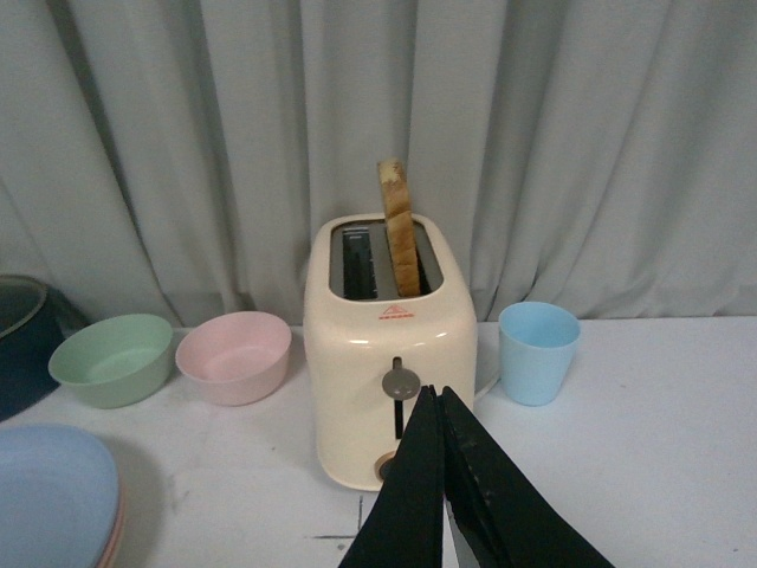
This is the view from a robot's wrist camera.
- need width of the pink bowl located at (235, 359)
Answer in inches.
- Looks like 4.5 inches.
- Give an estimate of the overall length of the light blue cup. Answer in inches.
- close to 4.1 inches
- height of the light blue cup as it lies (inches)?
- It's 3.2 inches tall.
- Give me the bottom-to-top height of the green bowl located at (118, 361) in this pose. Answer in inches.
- It stands 1.7 inches high.
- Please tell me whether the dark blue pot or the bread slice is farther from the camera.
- The dark blue pot is farther.
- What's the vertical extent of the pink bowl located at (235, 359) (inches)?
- Its top is 1.7 inches up.
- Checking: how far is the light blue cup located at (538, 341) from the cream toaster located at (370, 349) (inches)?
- That's roughly 9.7 inches.
